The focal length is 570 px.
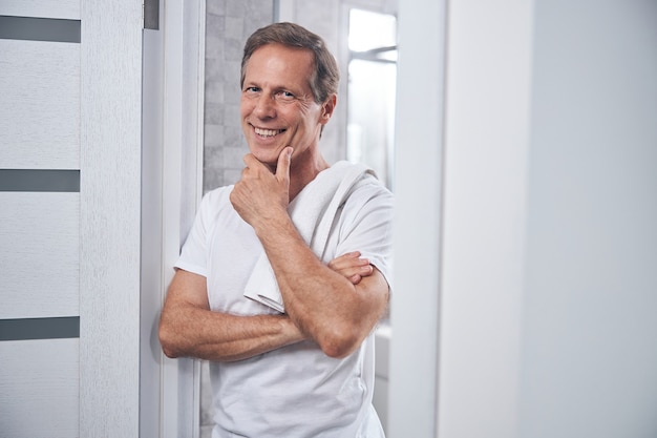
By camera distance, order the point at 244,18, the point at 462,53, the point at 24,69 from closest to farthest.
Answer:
the point at 462,53, the point at 24,69, the point at 244,18

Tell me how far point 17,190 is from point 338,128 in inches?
50.6

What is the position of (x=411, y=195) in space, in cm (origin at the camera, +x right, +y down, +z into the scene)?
(8, -2, 52)

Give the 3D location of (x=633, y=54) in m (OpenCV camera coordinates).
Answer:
(0.28, -0.15, 0.53)

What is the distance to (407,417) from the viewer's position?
520mm

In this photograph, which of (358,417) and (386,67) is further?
(386,67)

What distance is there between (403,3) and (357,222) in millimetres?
747

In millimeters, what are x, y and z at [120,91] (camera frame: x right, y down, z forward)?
(-447, -273, 1218)

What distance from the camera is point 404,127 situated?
1.76 feet

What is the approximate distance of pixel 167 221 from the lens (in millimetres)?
1354

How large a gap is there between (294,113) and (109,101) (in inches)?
16.6

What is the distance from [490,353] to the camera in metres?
0.47

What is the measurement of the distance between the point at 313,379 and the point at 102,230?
1.83 ft

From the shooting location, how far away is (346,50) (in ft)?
7.25

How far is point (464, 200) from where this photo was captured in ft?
1.61

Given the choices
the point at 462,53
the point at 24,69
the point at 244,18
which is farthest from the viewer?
the point at 244,18

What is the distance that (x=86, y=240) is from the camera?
1.21m

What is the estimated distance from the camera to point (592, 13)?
50cm

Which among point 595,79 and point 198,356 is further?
point 198,356

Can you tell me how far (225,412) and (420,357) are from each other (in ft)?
2.99

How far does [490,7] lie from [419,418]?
0.36 meters

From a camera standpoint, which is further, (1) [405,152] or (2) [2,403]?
(2) [2,403]

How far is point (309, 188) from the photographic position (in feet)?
4.36
